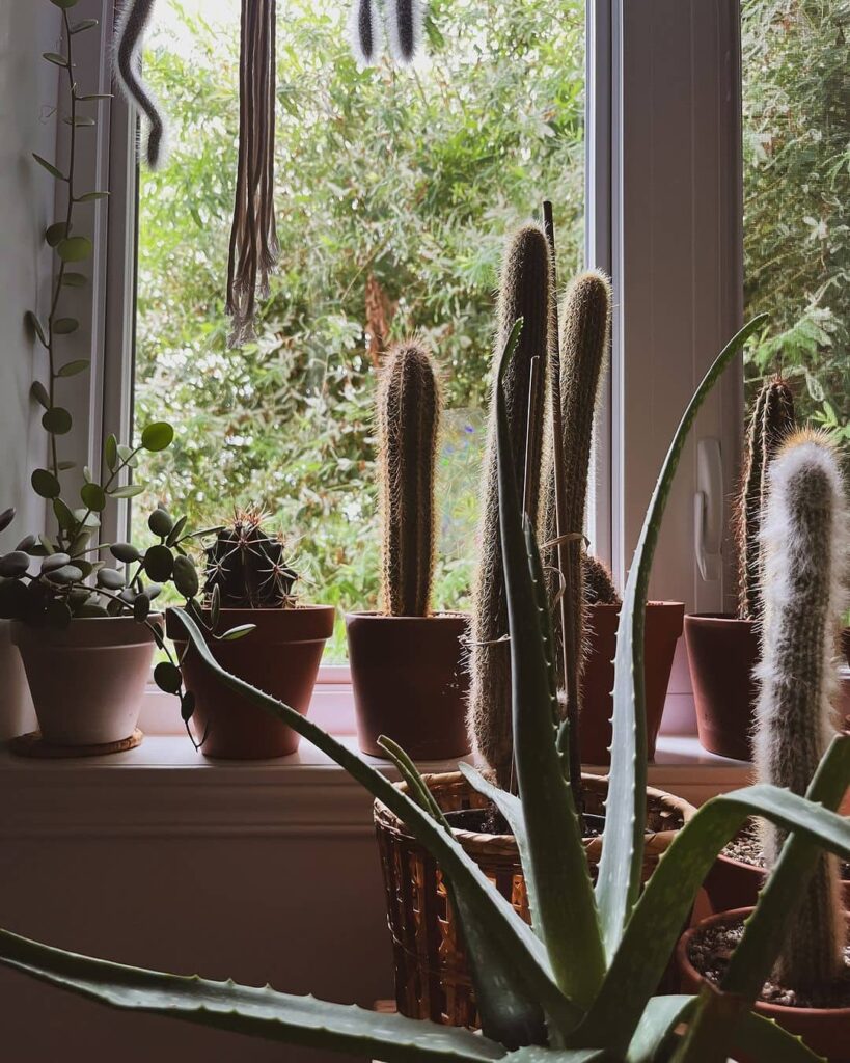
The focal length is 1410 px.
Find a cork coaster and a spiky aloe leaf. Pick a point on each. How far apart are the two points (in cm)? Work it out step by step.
Cork coaster: pixel (70, 751), depth ≈ 121.1 cm
Spiky aloe leaf: pixel (538, 745), depth ≈ 73.7 cm
Gap across the image ≈ 37.4 cm
Depth gap = 121.1 - 73.7 = 47.4 cm
Distance = √(gap across the image² + depth gap²) = √(37.4² + 47.4²) = 60.4 cm
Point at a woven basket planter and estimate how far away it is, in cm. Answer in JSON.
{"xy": [499, 861], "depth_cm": 91.6}
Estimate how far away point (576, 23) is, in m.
1.438
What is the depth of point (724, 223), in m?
1.401
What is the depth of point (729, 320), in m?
1.396
